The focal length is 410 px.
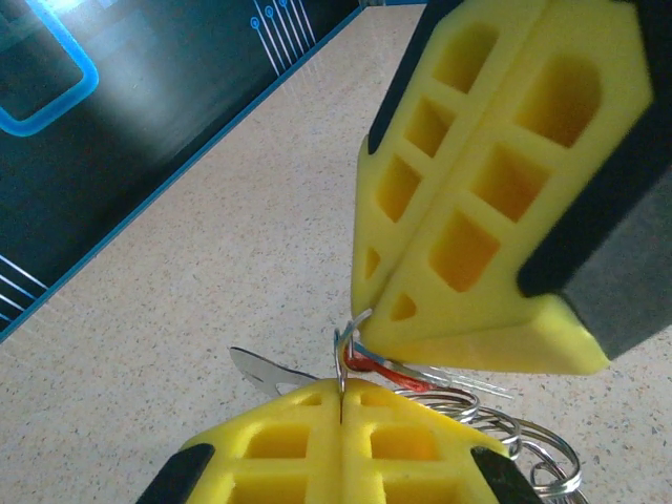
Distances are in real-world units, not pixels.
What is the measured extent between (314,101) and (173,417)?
18.42 inches

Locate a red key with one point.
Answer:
(386,372)

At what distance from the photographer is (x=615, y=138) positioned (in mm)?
44

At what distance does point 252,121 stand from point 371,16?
32.5cm

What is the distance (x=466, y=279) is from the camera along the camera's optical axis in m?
0.064

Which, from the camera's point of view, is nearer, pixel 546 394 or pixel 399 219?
pixel 399 219

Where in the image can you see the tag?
(263,370)

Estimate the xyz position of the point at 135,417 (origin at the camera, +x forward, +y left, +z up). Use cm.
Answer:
(35.7, 17.6, -14.6)

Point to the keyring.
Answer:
[341, 354]

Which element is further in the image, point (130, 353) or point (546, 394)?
point (130, 353)

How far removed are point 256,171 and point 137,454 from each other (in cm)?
34.8

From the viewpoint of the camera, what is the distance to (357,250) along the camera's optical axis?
8.0 centimetres

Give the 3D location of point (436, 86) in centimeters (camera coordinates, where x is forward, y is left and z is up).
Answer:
(6.8, -1.7, 2.7)

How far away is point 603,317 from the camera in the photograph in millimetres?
54

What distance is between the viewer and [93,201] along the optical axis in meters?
0.557

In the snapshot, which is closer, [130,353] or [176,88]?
[130,353]

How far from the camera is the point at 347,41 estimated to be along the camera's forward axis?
715 millimetres

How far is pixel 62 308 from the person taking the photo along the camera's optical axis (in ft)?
1.601

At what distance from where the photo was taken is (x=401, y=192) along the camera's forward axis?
7.8 cm

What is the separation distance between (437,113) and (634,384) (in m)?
0.275
